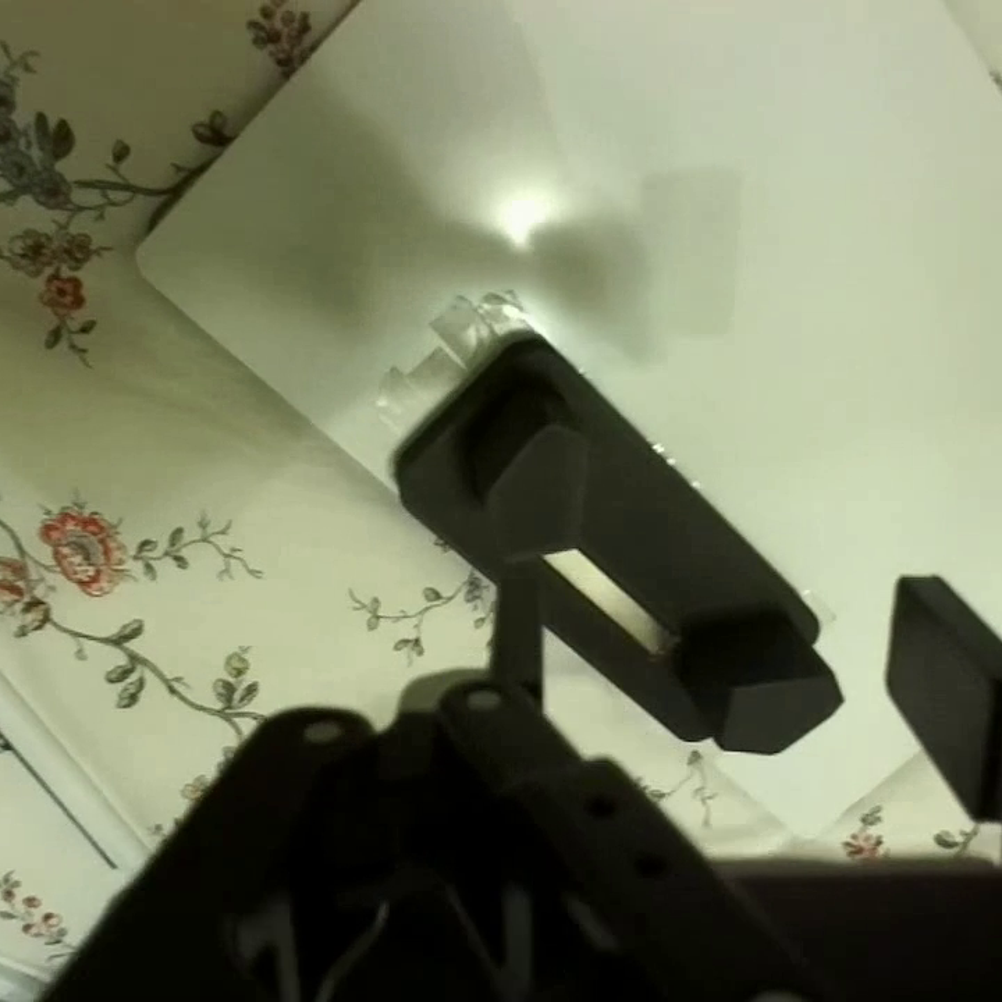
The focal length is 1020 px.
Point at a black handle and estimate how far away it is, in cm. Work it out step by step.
Pixel: (618, 555)
Opposite edges: (449, 398), (796, 738)
Size in the image = sqrt((796 - 449)^2 + (738 - 398)^2) = 486 px
Real size ≈ 14.8 cm
Distance = focal length * real size / size in the image = 1020 * 14.8 / 486 = 31.1 cm
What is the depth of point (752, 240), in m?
0.298
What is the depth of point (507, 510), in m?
0.274
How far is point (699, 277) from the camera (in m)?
0.299
